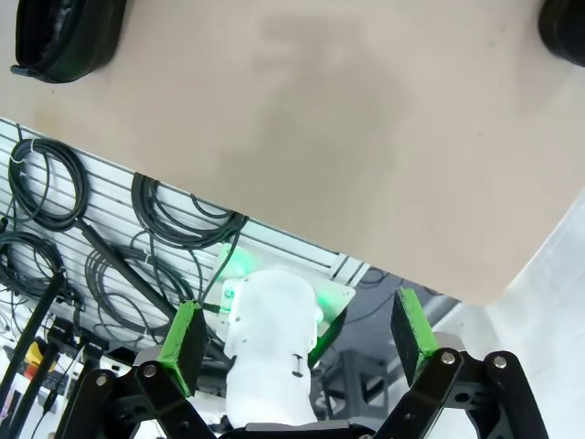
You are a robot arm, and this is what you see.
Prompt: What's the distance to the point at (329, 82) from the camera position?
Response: 26.1 cm

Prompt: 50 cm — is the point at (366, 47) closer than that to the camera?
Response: yes

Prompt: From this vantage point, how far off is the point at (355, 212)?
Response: 32.8 cm

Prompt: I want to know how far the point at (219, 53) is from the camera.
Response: 24.8 cm

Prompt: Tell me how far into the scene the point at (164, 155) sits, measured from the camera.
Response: 29.9 cm

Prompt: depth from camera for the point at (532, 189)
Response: 30.4 cm

